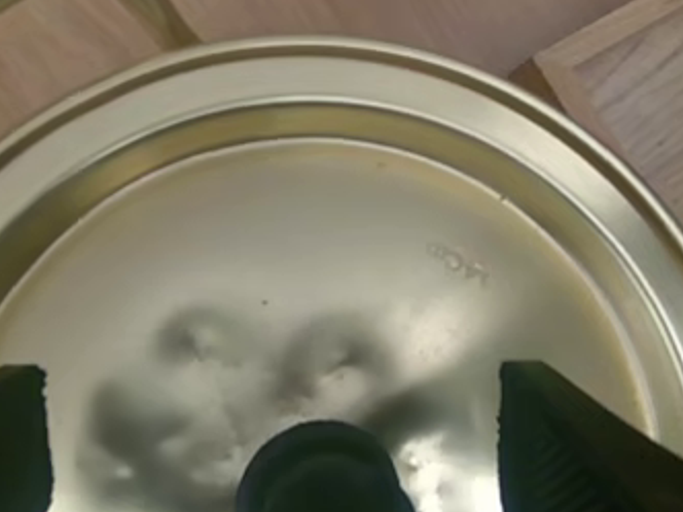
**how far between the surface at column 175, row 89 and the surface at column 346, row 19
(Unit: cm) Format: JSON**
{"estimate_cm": 9.7}

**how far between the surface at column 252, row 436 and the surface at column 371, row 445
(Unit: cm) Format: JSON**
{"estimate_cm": 2.2}

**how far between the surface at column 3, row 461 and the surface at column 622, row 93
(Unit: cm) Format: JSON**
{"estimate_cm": 19.1}

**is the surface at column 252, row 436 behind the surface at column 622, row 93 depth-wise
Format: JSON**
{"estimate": false}

